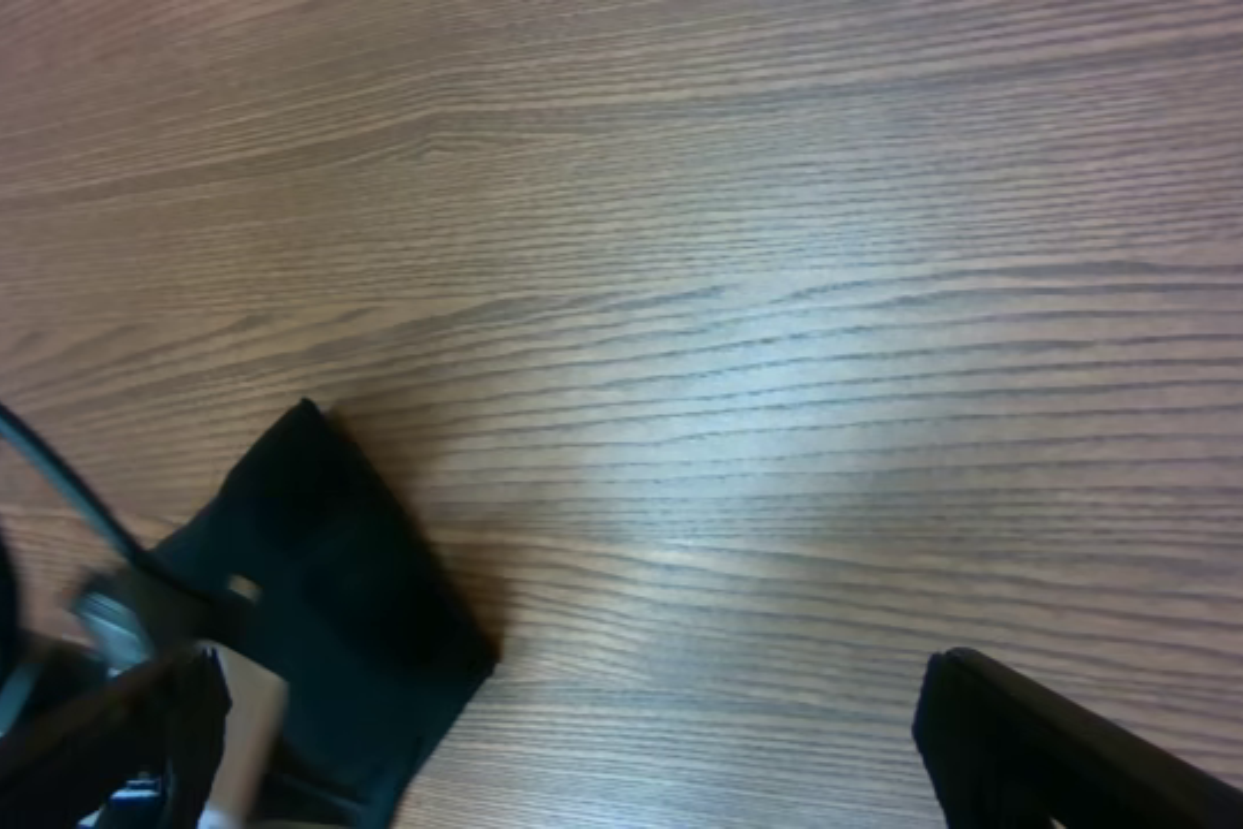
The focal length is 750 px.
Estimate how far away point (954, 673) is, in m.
0.09
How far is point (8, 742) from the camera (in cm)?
6.6
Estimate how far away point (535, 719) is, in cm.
37.8
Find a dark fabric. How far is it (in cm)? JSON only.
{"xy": [360, 625], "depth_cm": 38.0}
